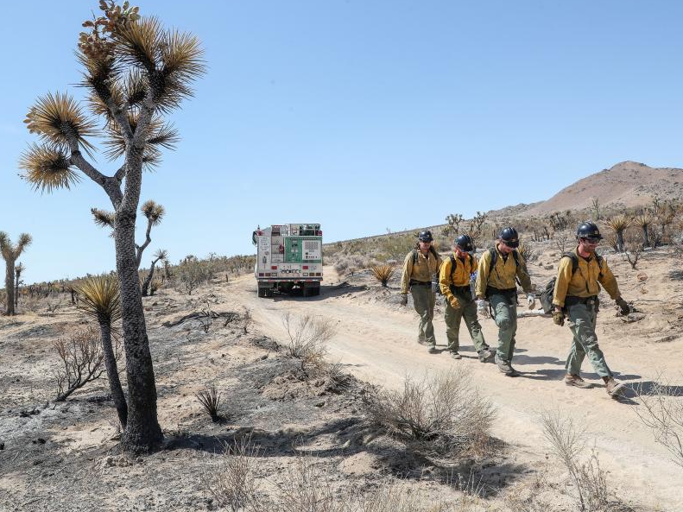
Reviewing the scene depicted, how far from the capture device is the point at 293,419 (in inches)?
237

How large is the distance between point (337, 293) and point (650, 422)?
15.2 metres

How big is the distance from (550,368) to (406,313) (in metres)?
6.14

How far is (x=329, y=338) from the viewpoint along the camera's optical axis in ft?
32.9

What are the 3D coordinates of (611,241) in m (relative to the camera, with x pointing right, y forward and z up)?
(9.35, 17.87, 0.50)

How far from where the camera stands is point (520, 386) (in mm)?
6760

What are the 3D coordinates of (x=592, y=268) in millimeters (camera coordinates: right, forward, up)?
(3169, 6521, -154)

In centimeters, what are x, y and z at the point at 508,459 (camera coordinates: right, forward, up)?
(141, 440, -172)

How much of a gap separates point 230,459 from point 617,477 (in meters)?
3.01

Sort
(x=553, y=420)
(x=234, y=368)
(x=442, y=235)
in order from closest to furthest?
(x=553, y=420) < (x=234, y=368) < (x=442, y=235)

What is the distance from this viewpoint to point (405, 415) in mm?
4953

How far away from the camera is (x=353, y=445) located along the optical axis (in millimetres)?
4917

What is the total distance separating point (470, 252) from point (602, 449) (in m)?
4.93

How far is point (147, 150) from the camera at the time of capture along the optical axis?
7.53 m

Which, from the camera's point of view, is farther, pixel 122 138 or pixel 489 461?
pixel 122 138

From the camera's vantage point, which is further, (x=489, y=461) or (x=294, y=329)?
(x=294, y=329)

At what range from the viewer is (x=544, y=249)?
21603 mm

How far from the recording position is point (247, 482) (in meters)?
4.19

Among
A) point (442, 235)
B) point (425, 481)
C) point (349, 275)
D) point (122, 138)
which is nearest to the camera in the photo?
point (425, 481)

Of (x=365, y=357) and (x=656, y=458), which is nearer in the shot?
(x=656, y=458)

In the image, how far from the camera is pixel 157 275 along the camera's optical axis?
35735 mm

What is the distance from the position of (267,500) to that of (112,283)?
142 inches

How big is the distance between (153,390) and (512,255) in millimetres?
5297
